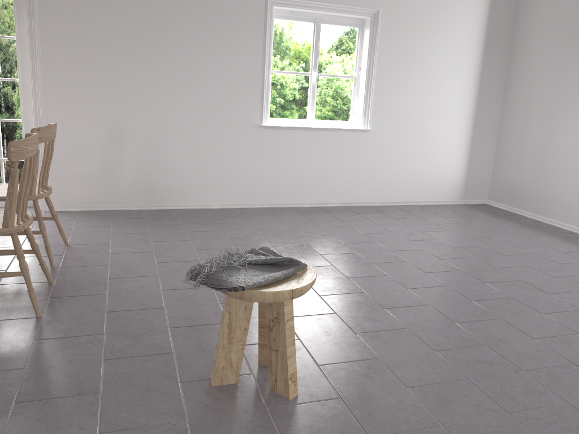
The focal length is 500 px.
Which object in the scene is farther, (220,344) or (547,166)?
(547,166)

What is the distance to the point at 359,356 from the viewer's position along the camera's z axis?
7.69 feet

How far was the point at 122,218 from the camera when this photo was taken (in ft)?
14.9

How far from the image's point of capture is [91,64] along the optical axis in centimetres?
448

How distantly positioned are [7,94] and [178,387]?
372cm

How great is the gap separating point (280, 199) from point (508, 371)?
337cm

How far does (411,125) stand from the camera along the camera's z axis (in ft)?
18.5

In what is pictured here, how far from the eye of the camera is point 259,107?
5.04m

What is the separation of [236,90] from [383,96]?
63.8 inches

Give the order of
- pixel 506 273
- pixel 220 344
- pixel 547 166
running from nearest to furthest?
pixel 220 344
pixel 506 273
pixel 547 166

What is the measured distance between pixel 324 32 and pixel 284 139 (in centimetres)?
122

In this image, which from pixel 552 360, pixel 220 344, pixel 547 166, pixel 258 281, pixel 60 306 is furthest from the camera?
pixel 547 166

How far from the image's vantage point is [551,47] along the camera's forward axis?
5.24 metres

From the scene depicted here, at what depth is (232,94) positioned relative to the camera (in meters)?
4.93

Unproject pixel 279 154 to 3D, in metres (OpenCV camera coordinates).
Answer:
(-0.10, -0.65, 5.23)

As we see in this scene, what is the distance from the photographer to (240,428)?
1.80 m

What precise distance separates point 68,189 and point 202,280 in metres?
3.29

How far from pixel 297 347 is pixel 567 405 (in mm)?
1167

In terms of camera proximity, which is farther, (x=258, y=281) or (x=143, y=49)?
(x=143, y=49)

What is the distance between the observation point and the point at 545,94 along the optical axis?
5.32 meters

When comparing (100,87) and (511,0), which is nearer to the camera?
(100,87)

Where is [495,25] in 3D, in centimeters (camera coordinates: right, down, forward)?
(231, -216, 565)

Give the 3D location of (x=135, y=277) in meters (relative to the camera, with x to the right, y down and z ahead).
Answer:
(-0.97, 0.38, 3.16)
